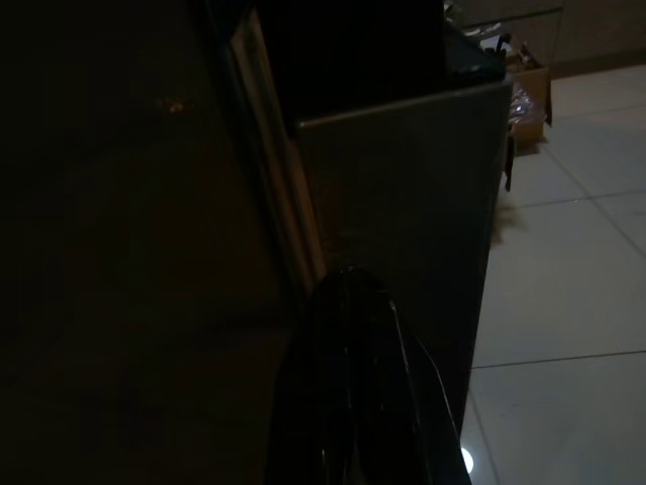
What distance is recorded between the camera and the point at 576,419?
2.723 feet

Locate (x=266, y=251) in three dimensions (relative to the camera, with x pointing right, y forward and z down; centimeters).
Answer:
(-1.5, 10.9, 0.2)

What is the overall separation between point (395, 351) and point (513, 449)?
2.999ft

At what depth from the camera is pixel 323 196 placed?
11.2 cm

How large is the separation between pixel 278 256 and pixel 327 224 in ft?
0.06

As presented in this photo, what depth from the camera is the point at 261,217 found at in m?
0.10

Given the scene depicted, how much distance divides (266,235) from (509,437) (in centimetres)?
91.1

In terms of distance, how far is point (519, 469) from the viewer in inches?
31.20

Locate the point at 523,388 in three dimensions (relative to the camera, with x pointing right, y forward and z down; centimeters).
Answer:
(42.2, 87.2, 31.3)

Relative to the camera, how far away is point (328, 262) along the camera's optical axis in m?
0.12

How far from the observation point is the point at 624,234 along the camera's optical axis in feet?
3.30

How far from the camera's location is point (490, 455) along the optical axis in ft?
2.67

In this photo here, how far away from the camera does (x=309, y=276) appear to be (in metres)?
0.12

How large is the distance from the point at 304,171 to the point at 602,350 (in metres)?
1.02

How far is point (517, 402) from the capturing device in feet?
2.82

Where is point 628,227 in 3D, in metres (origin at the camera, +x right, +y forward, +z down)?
(0.755, 1.018, -0.035)
